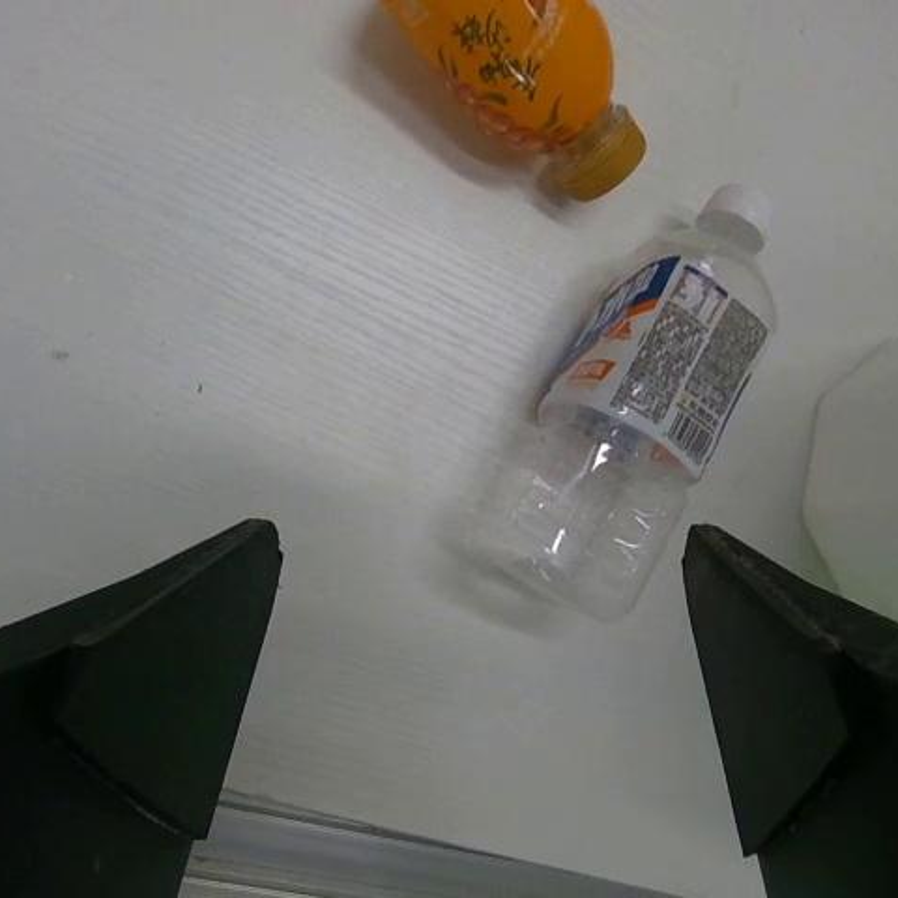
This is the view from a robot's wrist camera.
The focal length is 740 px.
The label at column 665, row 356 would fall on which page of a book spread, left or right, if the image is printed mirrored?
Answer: left
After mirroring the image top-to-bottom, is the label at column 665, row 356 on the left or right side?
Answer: right
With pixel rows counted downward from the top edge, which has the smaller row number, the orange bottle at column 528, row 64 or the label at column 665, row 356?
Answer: the orange bottle
